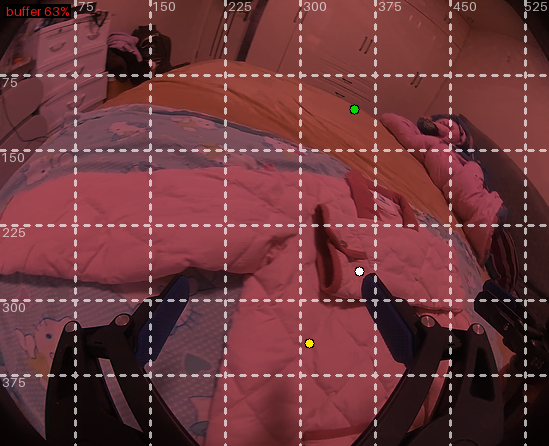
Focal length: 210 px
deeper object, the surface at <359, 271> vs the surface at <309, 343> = The surface at <359, 271>
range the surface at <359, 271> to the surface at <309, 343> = 13 cm
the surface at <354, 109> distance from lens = 136 cm
